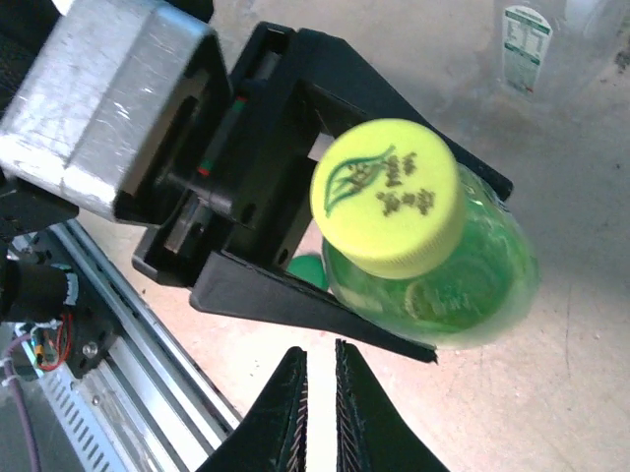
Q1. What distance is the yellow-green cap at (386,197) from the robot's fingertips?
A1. About 0.047 meters

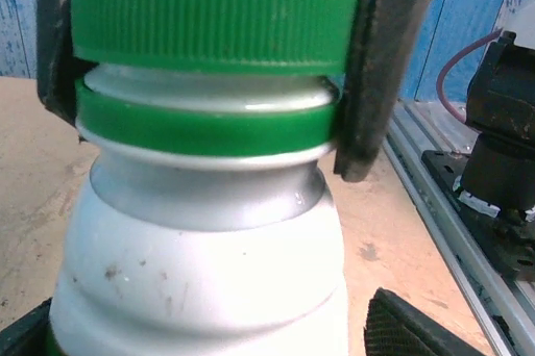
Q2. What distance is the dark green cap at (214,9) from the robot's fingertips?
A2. About 0.070 meters

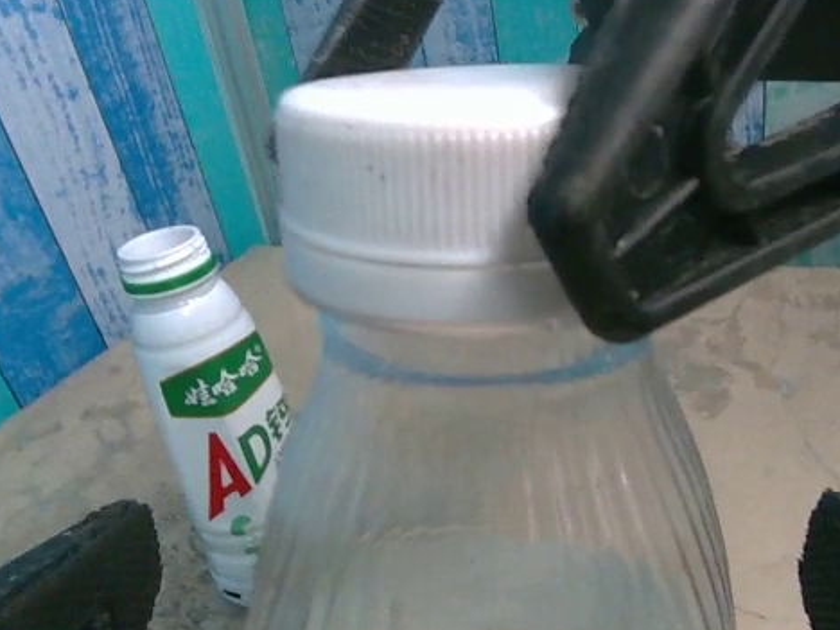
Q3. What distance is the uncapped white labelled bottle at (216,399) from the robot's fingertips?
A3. About 0.240 meters

